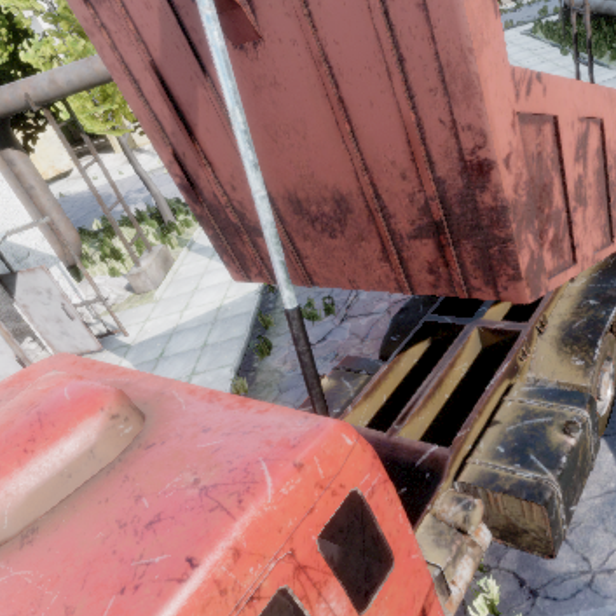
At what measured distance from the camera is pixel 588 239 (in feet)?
14.7

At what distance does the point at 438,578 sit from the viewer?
3.56 meters

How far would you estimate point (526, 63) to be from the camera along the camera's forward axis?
24674mm

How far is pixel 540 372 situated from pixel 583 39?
79.2 ft

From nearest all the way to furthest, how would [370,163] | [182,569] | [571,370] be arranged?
[182,569] → [370,163] → [571,370]

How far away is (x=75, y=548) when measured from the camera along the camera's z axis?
2402mm

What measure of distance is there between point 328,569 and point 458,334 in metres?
4.49

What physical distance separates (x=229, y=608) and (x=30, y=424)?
1.37 meters

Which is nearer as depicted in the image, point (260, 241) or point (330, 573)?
point (330, 573)

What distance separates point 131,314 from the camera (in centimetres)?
1499

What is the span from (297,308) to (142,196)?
23.9 m

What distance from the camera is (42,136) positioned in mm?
36353

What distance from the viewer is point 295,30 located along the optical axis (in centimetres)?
349

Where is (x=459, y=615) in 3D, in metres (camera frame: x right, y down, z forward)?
(1.51, 3.06, 5.17)

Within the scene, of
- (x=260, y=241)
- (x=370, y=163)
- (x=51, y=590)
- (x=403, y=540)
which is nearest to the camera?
(x=51, y=590)

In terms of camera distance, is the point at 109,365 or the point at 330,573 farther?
the point at 109,365

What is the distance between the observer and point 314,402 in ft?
14.5

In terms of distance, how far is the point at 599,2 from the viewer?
24795 millimetres

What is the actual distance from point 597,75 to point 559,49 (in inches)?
266

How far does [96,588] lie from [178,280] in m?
14.2

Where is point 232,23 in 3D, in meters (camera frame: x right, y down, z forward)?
(-0.42, -1.74, 3.71)

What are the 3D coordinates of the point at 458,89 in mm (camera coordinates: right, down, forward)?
(826, -1170, 3016)

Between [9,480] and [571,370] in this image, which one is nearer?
[9,480]
